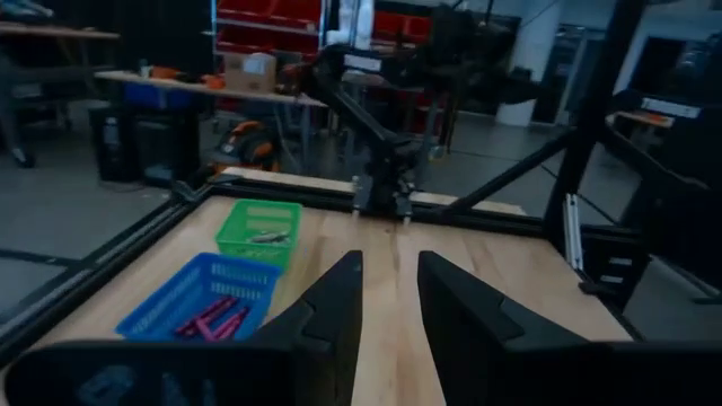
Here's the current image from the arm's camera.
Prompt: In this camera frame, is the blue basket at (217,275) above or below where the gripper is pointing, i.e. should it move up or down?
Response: Down

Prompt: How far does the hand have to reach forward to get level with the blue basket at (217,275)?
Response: 31.6 cm

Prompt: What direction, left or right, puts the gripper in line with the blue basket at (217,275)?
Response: Left

